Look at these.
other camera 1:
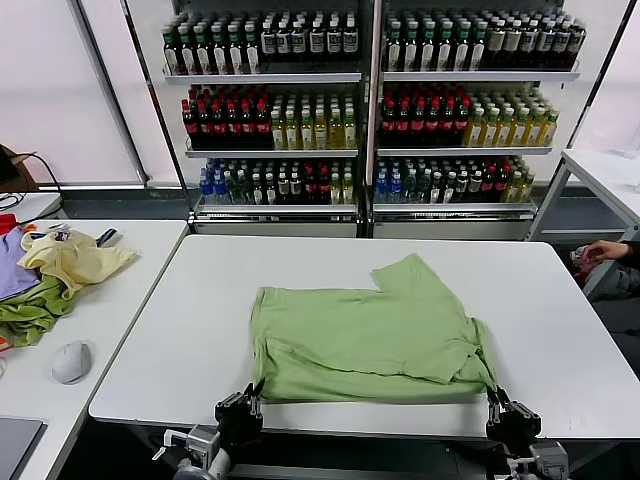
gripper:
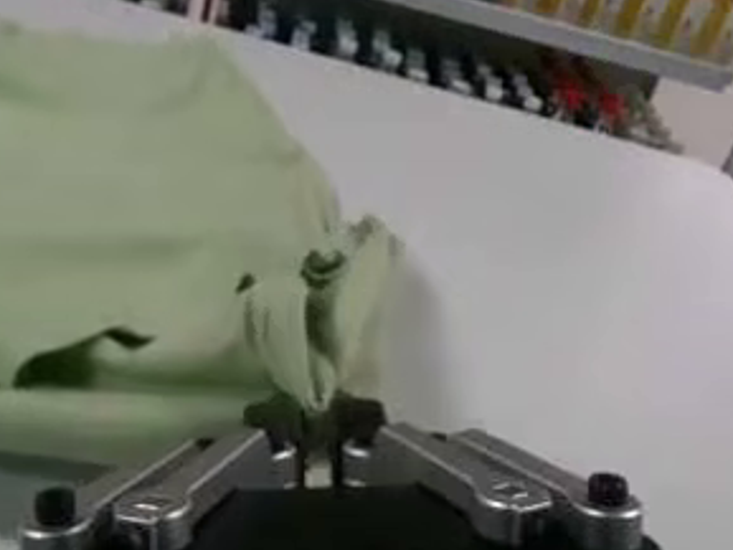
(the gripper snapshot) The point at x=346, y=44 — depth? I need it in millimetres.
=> The point at x=346, y=44 sits about 1468 millimeters away.
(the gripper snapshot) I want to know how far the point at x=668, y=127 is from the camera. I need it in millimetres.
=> Roughly 1633 millimeters from the viewpoint.
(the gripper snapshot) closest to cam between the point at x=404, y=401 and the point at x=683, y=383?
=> That's the point at x=404, y=401.
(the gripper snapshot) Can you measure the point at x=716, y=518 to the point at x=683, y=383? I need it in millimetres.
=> Around 87 millimeters.
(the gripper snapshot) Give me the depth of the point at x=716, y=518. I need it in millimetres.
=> 321 millimeters, roughly.
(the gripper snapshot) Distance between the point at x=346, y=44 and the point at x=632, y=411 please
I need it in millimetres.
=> Just about 1205 millimeters.
